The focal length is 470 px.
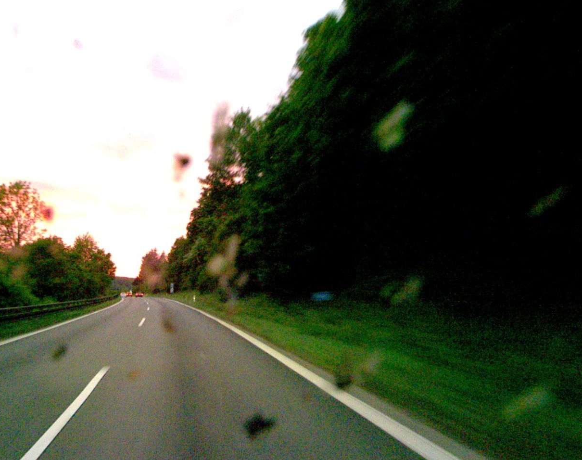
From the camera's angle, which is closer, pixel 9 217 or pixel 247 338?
pixel 247 338

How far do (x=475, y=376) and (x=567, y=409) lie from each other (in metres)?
2.02

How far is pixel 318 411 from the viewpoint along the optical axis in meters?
5.85

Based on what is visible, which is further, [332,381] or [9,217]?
[9,217]

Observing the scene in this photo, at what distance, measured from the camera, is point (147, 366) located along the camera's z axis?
877 cm

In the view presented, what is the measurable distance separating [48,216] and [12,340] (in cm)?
5325

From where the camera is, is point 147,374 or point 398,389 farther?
point 147,374

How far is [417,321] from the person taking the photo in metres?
11.7

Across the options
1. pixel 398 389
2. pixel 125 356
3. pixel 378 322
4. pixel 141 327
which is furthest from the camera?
pixel 141 327

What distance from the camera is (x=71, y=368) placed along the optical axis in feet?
26.8

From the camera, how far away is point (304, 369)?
8.85 m

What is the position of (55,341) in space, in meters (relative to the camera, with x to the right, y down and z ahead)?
(-6.97, 3.23, 12.53)

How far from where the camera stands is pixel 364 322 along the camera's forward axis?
15.0 metres

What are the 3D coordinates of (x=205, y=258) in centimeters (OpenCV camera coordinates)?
(-1476, 462, 7879)

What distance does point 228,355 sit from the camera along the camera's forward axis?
34.2 ft

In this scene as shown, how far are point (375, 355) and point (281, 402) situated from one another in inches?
114

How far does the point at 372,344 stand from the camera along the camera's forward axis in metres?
10.4

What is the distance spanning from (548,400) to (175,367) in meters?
5.83

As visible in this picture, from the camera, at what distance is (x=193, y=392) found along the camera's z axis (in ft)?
21.4

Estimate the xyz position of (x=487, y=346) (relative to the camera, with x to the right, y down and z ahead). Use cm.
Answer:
(338, 211, 935)

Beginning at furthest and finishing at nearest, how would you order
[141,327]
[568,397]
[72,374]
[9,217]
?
1. [9,217]
2. [141,327]
3. [72,374]
4. [568,397]

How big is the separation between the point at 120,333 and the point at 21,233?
53355 millimetres

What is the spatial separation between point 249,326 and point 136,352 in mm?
7687
